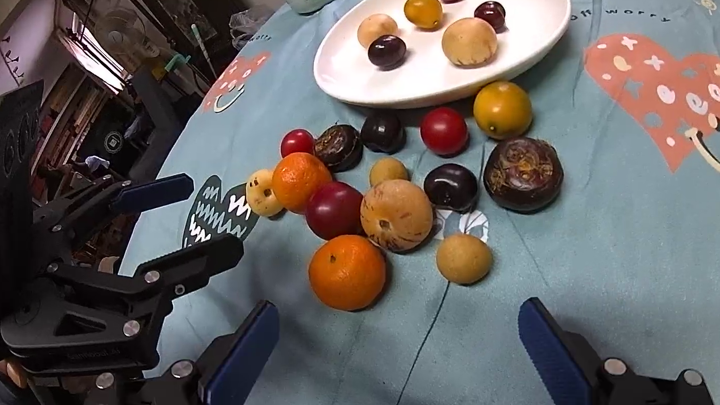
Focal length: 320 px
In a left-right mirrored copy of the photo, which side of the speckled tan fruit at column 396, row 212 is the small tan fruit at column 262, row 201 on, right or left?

right

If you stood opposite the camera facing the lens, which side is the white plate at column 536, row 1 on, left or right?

left

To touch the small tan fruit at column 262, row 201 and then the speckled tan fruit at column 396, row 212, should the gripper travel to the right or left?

right

